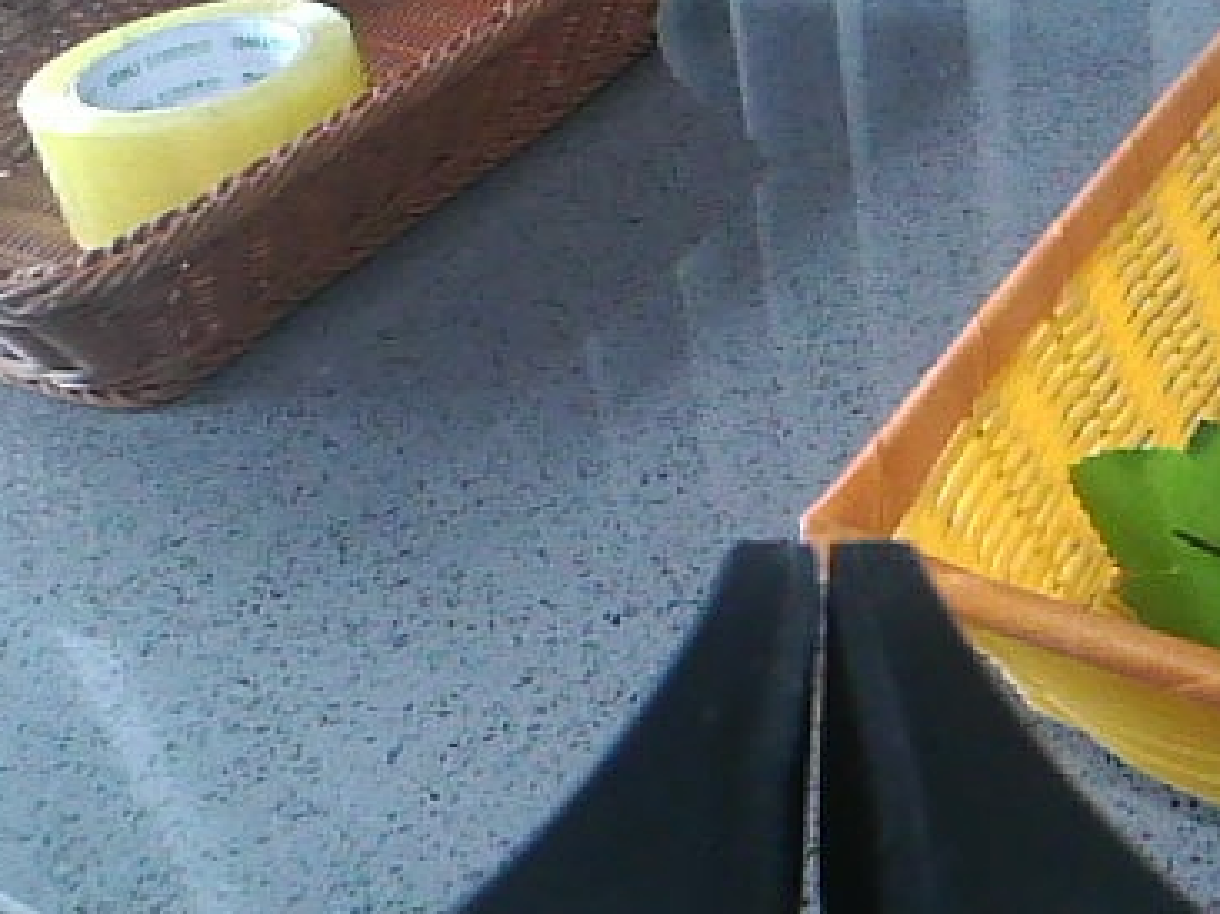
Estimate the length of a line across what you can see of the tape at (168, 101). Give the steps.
Real size ~ 11.4 cm
Opposite edges: (45, 167), (346, 16)
Size in pixels = sqrt((346 - 45)**2 + (167 - 16)**2) = 337 px
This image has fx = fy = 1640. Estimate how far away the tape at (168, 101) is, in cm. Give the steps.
Depth = focal length * real size / size in pixels = 1640 * 11.4 / 337 = 55.5 cm
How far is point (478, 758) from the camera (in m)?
0.37
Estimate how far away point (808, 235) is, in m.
0.55
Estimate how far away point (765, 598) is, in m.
0.10
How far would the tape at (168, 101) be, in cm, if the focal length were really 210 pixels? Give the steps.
Depth = focal length * real size / size in pixels = 210 * 11.4 / 337 = 7.1 cm
